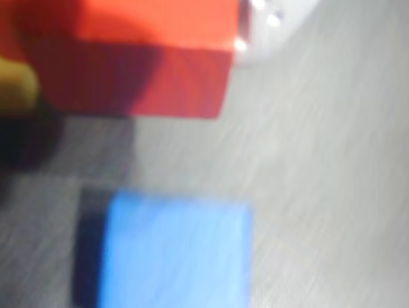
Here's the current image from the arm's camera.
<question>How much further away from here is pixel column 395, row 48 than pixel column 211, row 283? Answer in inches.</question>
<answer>~1.8 inches</answer>
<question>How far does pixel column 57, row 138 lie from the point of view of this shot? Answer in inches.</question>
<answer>~5.8 inches</answer>
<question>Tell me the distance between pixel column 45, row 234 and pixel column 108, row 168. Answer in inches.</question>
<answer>~0.9 inches</answer>
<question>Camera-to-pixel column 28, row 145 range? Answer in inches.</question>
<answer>~5.7 inches</answer>
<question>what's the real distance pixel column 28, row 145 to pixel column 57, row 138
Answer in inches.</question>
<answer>~0.3 inches</answer>
